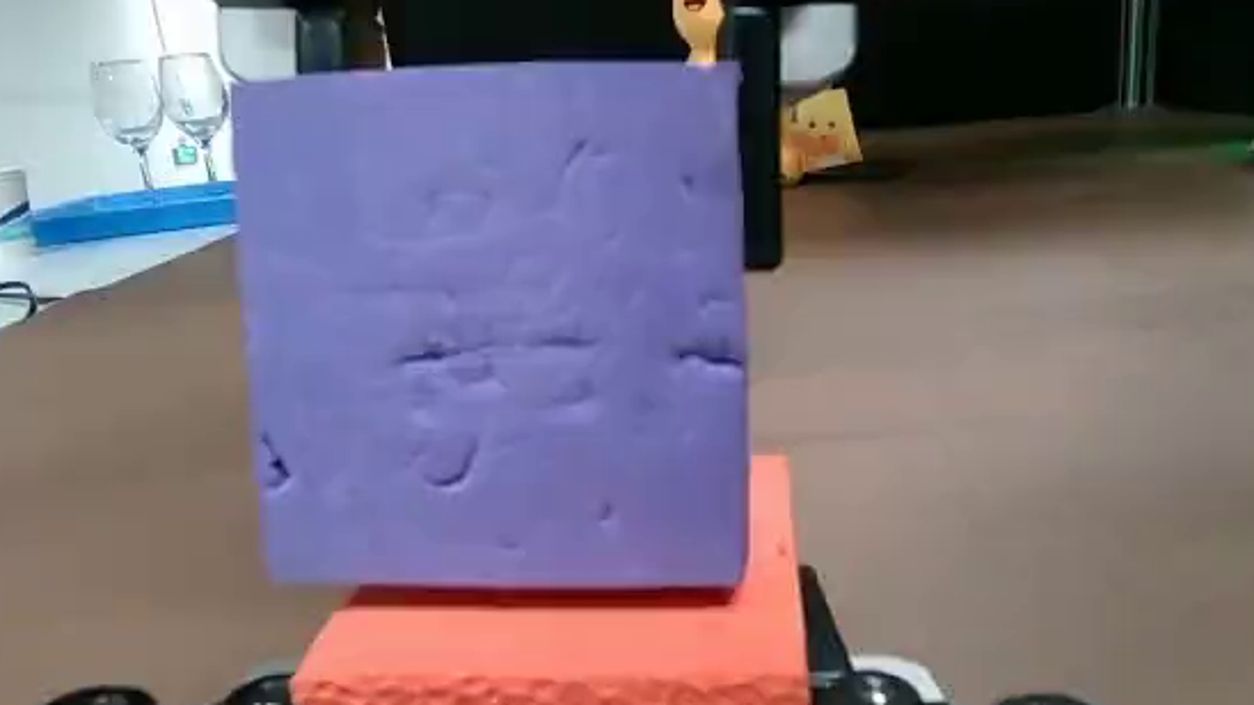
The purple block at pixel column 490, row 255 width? 5.3cm
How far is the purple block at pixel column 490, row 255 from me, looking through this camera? 9.3cm
